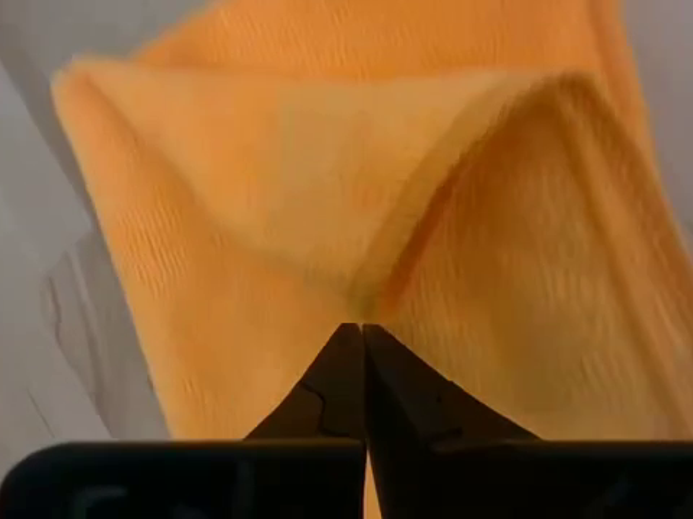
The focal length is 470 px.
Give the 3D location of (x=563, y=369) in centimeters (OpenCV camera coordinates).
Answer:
(5.6, 2.9, 12.3)

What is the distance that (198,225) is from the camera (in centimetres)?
14.5

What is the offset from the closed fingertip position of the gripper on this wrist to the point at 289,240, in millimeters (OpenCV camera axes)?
(-22, -25, 26)

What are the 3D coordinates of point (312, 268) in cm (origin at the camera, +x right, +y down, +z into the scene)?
(-1.0, 0.3, 13.5)

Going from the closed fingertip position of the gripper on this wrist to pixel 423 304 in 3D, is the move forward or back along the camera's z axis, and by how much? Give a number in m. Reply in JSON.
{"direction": "forward", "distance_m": 0.023}

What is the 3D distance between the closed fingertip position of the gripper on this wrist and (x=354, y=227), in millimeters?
34

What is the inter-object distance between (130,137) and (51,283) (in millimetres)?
78

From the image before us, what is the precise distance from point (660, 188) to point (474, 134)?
0.04 m

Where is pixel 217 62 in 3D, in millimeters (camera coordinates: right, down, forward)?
(-40, -60, 141)

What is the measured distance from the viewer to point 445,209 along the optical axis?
128 millimetres

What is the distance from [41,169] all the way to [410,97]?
0.484 ft

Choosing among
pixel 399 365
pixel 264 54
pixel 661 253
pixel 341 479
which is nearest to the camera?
pixel 341 479

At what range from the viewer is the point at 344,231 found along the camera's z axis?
13.0cm

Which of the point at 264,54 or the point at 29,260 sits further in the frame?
the point at 29,260

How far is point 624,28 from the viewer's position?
116mm

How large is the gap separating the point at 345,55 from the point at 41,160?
12.9cm

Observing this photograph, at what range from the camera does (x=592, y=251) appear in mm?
118

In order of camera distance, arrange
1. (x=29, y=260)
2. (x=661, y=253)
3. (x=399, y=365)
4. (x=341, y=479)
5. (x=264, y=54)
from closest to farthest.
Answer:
(x=341, y=479), (x=399, y=365), (x=661, y=253), (x=264, y=54), (x=29, y=260)

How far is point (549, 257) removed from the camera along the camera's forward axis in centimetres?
12.2

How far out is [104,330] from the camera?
0.18 m

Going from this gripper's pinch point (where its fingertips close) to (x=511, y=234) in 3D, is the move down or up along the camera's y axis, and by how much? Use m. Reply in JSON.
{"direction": "up", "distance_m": 0.026}

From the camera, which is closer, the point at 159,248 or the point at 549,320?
the point at 549,320

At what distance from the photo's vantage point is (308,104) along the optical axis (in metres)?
0.13

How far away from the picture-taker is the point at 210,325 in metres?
0.15

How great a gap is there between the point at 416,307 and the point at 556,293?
3.6 cm

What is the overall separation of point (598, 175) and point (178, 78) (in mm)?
120

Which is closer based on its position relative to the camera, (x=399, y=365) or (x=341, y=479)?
(x=341, y=479)
